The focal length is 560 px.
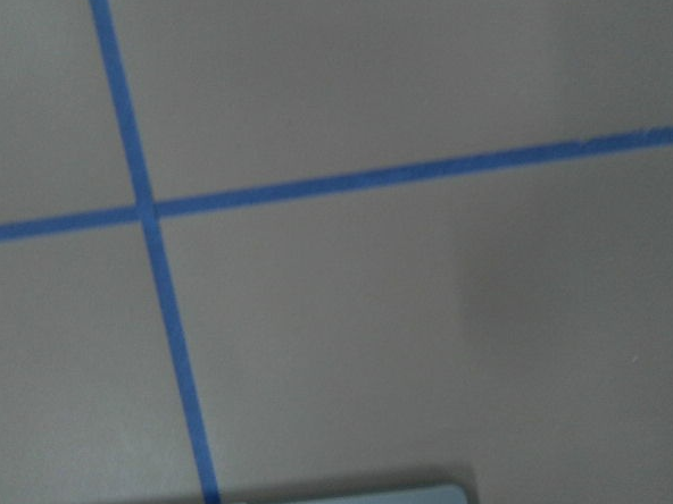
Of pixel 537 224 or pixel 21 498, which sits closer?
pixel 537 224

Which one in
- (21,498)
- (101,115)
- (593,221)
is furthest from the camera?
(21,498)

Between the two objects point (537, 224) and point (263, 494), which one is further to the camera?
point (263, 494)

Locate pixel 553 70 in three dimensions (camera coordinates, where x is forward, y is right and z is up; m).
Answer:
(0.280, 0.112, 0.095)

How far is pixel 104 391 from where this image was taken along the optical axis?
1.083ft

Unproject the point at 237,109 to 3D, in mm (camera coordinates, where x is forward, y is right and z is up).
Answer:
(302, -52, 76)

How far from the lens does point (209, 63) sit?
0.989 feet

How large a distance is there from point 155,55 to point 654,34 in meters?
0.26

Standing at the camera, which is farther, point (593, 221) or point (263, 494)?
point (263, 494)

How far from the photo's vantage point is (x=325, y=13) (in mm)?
291

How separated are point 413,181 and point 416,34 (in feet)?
0.25

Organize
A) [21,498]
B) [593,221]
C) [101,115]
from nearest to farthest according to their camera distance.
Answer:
1. [593,221]
2. [101,115]
3. [21,498]

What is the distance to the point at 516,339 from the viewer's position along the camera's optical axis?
298mm

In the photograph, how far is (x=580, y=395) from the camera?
297 mm

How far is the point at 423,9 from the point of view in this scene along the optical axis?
285 mm

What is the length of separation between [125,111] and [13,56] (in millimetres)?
67

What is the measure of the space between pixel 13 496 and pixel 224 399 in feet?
0.47

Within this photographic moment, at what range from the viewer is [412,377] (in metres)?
0.31

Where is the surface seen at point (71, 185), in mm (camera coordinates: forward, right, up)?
(318, -144, 36)

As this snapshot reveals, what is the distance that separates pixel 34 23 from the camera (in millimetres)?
310

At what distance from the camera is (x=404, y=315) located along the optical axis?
11.97 inches

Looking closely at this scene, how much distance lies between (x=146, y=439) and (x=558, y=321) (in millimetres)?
244

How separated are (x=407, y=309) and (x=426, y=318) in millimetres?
12
